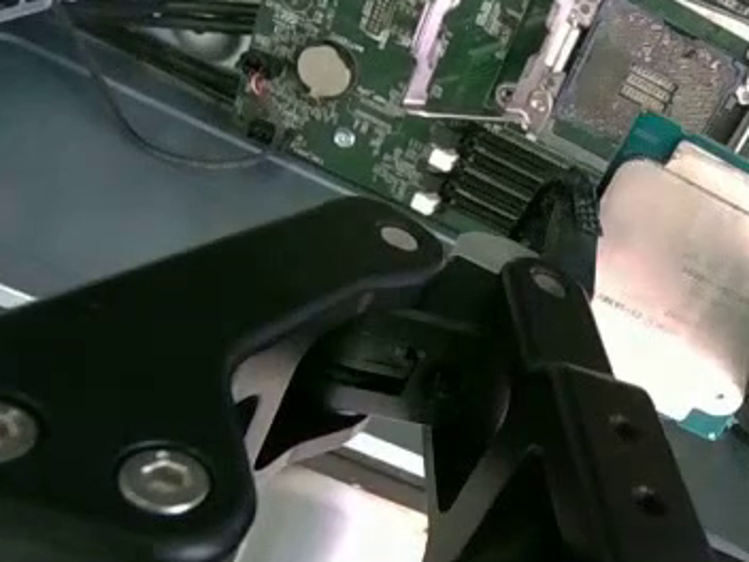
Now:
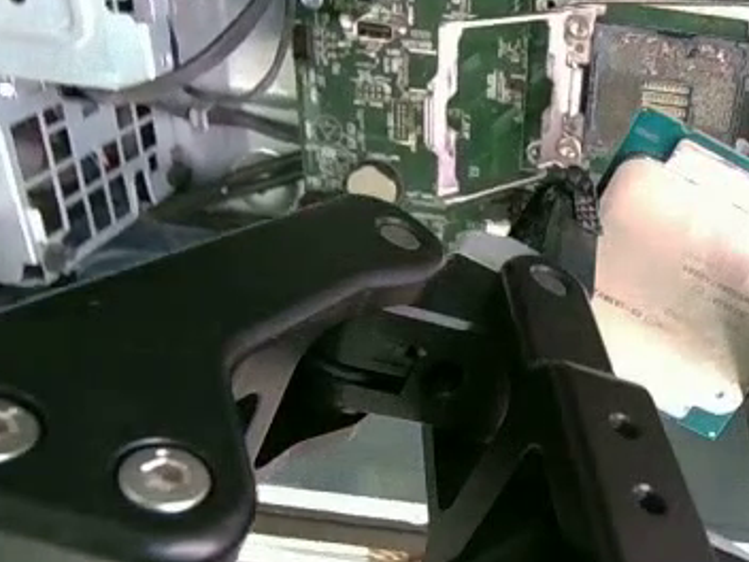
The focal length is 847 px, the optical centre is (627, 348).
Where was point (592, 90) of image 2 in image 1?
[582, 53]
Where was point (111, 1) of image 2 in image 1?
out of view
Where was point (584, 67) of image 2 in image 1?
[582, 28]
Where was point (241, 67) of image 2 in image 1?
out of view
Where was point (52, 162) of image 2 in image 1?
out of view
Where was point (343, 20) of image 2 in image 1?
out of view
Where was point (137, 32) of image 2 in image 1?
out of view
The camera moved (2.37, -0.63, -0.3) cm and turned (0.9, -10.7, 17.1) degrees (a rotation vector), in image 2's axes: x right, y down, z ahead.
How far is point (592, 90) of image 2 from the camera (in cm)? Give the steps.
Match in image 1: (582, 53)
Lens distortion: small
With the camera's turn undone = (582, 53) rotated by (-0.9, 10.7, -17.1) degrees = (656, 71)
Parallax in x = 656 - 592 = 64 px
Pixels from centre = 656 - 627 = 29 px
Depth = (focal length · move right - pixels from centre · move ahead) / parallax = (847 · 2.37 - 29 · (-0.3)) / 64 = (2007.39 - (-8.7)) / 64 = 2016.09 / 64 = 31.5 cm
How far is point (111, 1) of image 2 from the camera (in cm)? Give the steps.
Match in image 1: out of view, so can't triangulate
Estimated depth ≈ 23.5 cm
